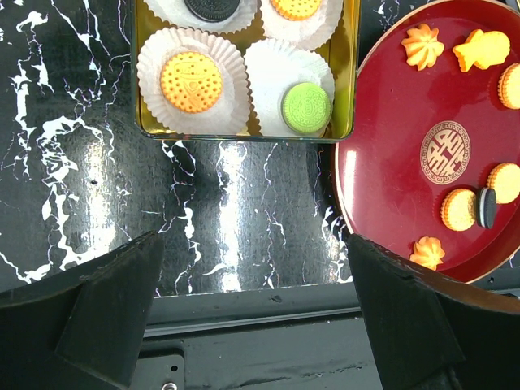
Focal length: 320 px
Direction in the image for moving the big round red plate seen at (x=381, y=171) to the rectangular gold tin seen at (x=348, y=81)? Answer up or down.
Up
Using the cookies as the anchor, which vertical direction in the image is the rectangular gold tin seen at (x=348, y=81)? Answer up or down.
Up
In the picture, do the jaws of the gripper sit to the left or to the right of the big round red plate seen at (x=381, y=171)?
Left
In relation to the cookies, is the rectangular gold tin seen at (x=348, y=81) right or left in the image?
Left
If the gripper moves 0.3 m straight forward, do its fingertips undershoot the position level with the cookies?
No
